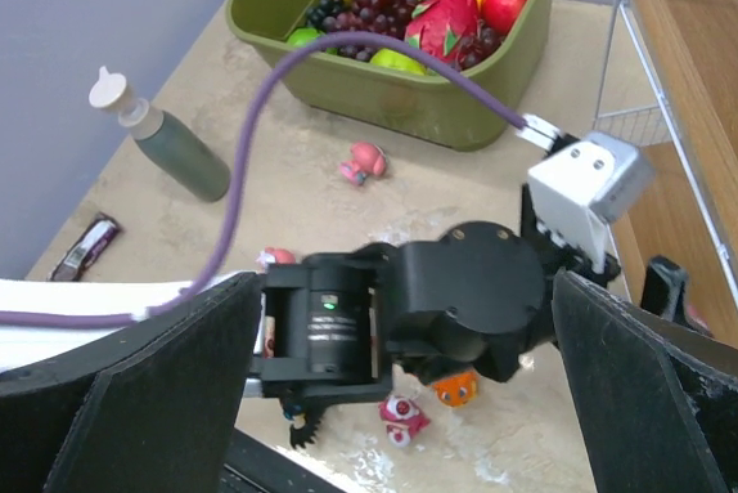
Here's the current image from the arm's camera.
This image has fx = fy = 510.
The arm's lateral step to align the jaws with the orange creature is 4.7 centimeters to the right.
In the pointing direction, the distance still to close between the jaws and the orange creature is 10.0 centimeters.
